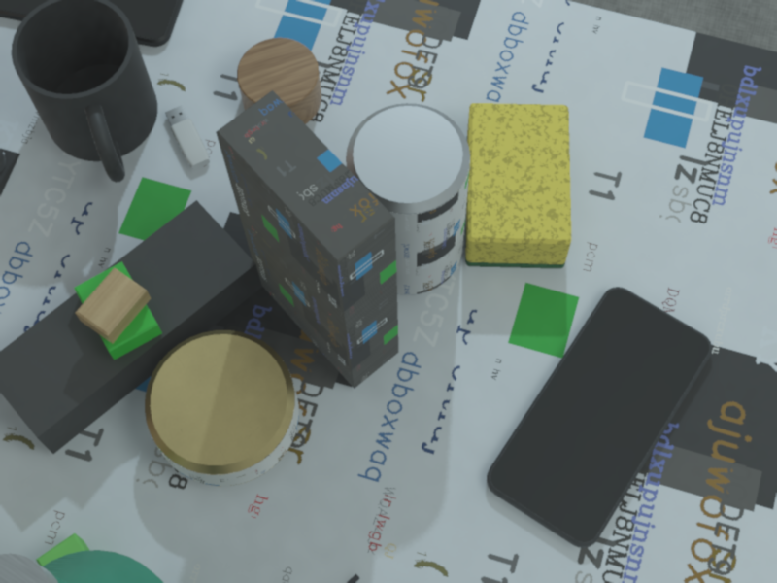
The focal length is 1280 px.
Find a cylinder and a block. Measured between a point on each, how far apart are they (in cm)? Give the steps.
Cylinder: pixel (282, 76), depth ≈ 80.2 cm
Block: pixel (113, 305), depth ≈ 70.9 cm
Gap in the image plane ≈ 16.6 cm
Depth gap = 80.2 − 70.9 = 9.3 cm
Total distance = √(gap in the image plane² + depth gap²) = √(16.6² + 9.3²) = 19.0 cm
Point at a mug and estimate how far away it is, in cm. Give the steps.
Location: (82, 63)
Edge pixels: (39, 115), (143, 59)
Size in pixels = √((143 − 39)² + (115 − 59)²) = 118 px
True size ≈ 7.2 cm
Distance = focal length × true size / size in pixels = 1280 × 7.2 / 118 = 78.1 cm
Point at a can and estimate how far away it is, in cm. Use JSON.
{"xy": [416, 188], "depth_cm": 67.0}
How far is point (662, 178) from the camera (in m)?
0.806
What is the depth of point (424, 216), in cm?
67.5
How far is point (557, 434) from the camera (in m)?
0.736
